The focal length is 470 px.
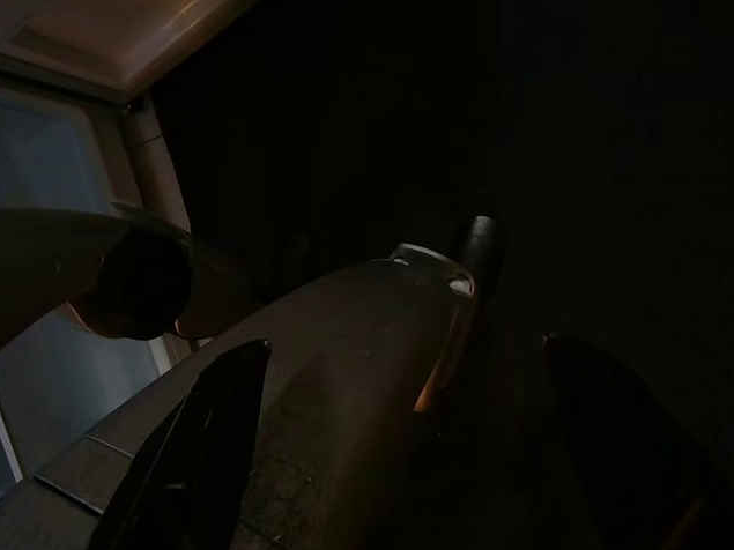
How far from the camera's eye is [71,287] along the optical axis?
0.910ft

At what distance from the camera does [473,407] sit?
60.9 centimetres

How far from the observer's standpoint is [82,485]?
104 millimetres

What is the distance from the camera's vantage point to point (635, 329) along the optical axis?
1.738 ft

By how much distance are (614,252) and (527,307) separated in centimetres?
11.5

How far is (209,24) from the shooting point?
566 mm

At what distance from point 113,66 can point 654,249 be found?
72.3 cm

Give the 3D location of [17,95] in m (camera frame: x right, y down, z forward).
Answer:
(-0.425, -0.219, 0.566)

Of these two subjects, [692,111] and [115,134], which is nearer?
[692,111]

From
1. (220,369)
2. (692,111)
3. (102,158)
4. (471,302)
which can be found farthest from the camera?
(102,158)

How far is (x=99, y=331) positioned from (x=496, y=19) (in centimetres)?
51.1

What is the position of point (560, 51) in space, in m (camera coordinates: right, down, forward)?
(0.214, -0.248, 0.513)

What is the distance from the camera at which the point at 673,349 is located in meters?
0.517

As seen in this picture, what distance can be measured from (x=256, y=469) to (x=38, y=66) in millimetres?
670

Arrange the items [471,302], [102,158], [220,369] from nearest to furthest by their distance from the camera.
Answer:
[220,369] < [471,302] < [102,158]

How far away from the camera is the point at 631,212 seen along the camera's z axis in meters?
0.515

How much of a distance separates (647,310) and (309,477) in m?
0.530

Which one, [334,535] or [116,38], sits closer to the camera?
[334,535]

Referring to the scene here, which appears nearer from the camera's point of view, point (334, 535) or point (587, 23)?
point (334, 535)

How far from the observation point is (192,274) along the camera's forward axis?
0.381 m

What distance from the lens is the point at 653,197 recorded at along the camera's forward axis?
19.95 inches

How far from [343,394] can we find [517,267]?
47.5 cm

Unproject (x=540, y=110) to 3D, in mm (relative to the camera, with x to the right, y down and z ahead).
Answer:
(196, -186, 524)
